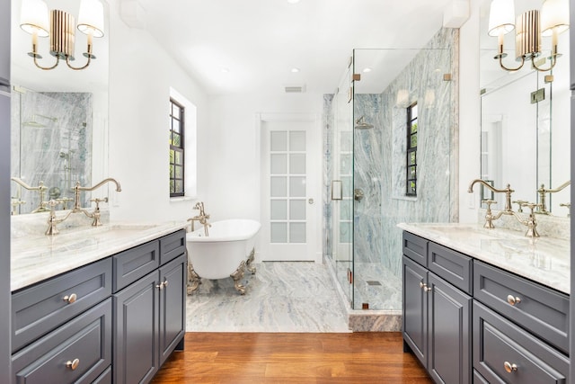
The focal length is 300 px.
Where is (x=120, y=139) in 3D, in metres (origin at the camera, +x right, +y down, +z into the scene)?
(-1.26, -0.39, 2.31)

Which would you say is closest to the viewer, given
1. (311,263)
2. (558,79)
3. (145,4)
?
(558,79)

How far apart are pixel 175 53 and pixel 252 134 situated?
1635mm

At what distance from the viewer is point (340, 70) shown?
3.56 meters

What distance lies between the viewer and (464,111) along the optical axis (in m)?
2.33

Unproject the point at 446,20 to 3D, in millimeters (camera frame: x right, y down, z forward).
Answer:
(1207, -1299, 2309)

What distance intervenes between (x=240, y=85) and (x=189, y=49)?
113 centimetres

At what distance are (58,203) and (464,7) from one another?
2.98 metres

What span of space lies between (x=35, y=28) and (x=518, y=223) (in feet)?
9.30

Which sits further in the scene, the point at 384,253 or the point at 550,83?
the point at 384,253

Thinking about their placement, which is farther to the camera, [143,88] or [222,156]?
[222,156]

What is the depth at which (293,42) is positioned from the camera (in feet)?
9.50

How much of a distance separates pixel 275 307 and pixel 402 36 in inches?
107

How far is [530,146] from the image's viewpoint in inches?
66.1

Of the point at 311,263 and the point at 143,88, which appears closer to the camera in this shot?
the point at 143,88

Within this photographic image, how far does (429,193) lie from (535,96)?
1196 millimetres

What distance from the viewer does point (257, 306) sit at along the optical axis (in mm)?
2875

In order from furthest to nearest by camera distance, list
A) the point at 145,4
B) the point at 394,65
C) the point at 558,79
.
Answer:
the point at 394,65, the point at 145,4, the point at 558,79

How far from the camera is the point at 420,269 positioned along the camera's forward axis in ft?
5.92

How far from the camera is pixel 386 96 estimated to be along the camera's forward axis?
3008 mm

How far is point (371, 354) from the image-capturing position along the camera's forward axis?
2062 mm

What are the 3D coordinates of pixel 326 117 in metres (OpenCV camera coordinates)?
(0.57, -1.08, 4.44)

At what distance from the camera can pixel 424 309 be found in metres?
1.74
